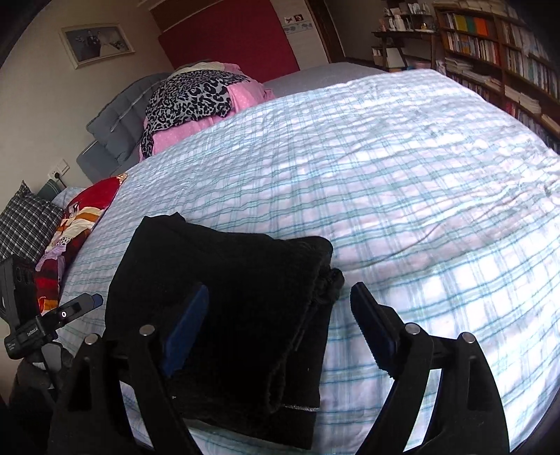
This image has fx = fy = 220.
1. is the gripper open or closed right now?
the gripper is open.
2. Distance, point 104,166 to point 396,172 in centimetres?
160.1 cm
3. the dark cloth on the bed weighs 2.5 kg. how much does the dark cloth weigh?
the dark cloth weighs 2.5 kg.
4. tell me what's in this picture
a gripper is held over a bed with a pale checked cover and a crumpled dark cloth on it, with cushions and more fabric to the left and full bookshelves in the background.
